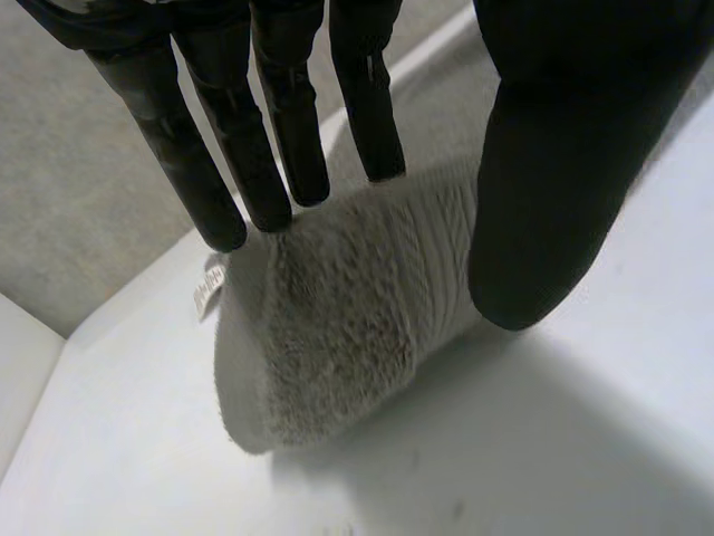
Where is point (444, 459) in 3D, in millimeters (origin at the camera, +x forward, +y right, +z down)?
(166, 33, 72)

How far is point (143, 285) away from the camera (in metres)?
0.581

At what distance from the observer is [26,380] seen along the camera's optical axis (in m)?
0.504

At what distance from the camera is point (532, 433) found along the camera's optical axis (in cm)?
15.7

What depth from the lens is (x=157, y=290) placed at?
20.50 inches

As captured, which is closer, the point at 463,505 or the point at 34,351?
the point at 463,505

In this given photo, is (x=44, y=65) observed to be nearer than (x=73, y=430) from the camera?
No

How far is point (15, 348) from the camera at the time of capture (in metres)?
0.527

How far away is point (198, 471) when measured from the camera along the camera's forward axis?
23.9 cm

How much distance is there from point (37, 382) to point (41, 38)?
1.340 feet

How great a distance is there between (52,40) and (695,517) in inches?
27.61

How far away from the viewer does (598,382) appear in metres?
0.157

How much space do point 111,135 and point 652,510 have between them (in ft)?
2.158

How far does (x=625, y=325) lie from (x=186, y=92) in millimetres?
599

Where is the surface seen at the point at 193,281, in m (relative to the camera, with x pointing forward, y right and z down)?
(0.467, -0.176, 0.011)

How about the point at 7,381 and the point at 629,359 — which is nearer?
the point at 629,359

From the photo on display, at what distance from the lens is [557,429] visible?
15.4cm

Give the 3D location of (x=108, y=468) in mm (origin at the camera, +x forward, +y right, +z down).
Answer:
(294, -169, 133)

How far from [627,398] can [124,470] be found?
0.951 ft

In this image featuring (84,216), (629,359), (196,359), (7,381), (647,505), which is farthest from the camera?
(84,216)

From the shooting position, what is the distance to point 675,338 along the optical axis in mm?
154

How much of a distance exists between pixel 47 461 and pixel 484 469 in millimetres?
377

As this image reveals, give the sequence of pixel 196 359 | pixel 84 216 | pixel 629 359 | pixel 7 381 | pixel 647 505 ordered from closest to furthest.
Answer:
1. pixel 647 505
2. pixel 629 359
3. pixel 196 359
4. pixel 7 381
5. pixel 84 216
